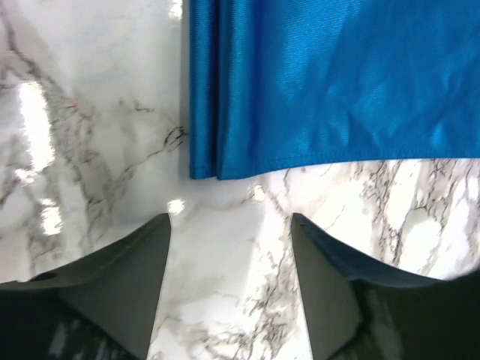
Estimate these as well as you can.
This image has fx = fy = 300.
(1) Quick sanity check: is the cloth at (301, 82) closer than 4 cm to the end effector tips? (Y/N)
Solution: N
